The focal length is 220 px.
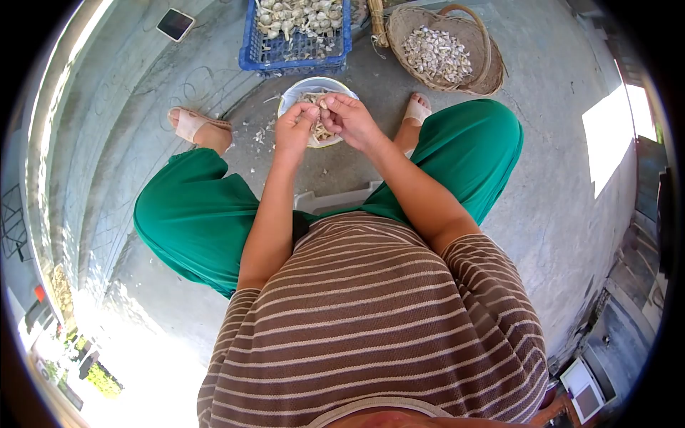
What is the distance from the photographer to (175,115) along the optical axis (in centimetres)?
46.5

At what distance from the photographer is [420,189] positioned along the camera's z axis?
13.72 inches

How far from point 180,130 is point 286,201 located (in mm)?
494

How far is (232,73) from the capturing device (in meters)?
0.51

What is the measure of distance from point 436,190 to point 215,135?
1.981 feet

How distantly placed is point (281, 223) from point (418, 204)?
0.759 feet

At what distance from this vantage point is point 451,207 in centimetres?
33.0

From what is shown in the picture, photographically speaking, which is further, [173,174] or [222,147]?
[222,147]

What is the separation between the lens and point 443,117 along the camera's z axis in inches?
14.78

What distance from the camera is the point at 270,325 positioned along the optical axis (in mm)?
201

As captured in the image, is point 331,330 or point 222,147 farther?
point 222,147

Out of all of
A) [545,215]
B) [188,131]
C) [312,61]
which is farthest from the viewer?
[545,215]

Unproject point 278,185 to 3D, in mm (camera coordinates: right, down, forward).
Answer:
(-97, -61, 348)

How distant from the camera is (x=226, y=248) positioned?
342mm

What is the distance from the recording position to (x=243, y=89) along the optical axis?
536 millimetres

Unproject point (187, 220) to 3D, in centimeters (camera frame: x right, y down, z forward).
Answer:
(-23.2, -0.4, 28.2)

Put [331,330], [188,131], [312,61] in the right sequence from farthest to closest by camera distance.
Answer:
1. [188,131]
2. [312,61]
3. [331,330]

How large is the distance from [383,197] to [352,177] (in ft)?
1.12

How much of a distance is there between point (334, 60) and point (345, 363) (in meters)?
0.55

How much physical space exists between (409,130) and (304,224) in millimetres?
480

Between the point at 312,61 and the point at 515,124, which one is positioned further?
the point at 312,61

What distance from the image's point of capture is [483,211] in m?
0.36

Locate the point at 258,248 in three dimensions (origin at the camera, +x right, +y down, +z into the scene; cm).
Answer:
(-13.1, 4.2, 34.7)
